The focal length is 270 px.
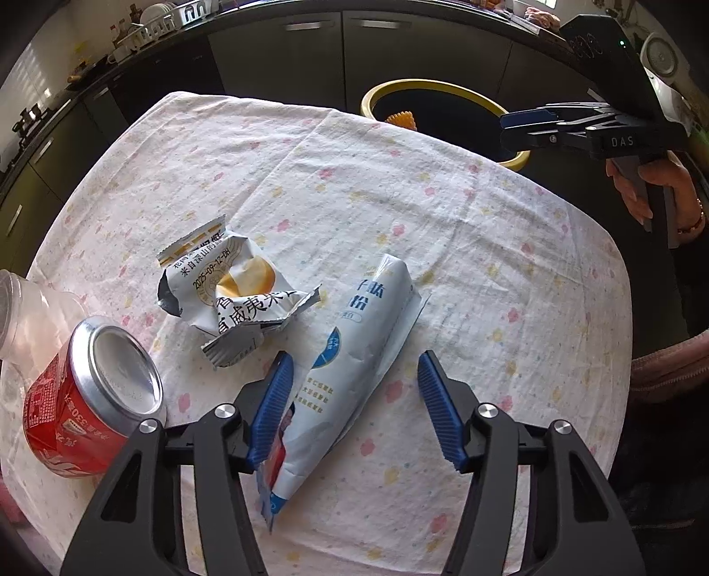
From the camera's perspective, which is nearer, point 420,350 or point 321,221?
point 420,350

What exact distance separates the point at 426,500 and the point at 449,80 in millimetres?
779

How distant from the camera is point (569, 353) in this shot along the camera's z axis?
0.402 ft

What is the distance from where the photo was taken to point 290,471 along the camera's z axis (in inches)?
3.10

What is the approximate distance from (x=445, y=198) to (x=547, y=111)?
16.2 centimetres

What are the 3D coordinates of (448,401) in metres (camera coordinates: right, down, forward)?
(0.033, 0.037, 0.083)

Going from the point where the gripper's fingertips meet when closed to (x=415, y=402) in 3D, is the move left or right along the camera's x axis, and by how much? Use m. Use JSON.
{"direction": "right", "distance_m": 0.030}

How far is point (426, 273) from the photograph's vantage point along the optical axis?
143mm

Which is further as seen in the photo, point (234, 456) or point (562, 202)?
point (562, 202)

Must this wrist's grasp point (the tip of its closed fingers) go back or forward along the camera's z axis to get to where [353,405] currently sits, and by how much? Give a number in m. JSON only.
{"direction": "back", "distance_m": 0.032}

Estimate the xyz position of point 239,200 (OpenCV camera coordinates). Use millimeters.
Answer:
(-76, -62, 166)

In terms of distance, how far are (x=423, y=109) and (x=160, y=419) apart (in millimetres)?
498

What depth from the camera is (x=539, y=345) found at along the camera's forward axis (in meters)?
0.126

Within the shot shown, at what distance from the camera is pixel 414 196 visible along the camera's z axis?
0.542 ft

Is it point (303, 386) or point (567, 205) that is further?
point (567, 205)

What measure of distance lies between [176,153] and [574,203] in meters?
1.109

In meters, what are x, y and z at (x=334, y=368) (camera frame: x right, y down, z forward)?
(-0.006, 0.028, 0.096)

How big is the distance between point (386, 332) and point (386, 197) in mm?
94

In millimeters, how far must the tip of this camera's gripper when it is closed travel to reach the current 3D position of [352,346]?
33

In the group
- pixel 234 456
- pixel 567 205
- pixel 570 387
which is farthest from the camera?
pixel 567 205

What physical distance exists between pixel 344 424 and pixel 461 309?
0.083 meters

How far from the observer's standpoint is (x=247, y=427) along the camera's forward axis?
0.072 meters

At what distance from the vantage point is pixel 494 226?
156 mm

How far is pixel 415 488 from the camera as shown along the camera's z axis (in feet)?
0.331

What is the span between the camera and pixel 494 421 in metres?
0.069

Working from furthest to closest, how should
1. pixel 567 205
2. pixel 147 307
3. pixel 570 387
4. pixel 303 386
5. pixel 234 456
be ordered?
pixel 567 205 → pixel 147 307 → pixel 570 387 → pixel 303 386 → pixel 234 456

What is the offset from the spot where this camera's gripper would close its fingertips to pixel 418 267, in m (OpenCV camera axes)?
(0.036, -0.048, 0.014)
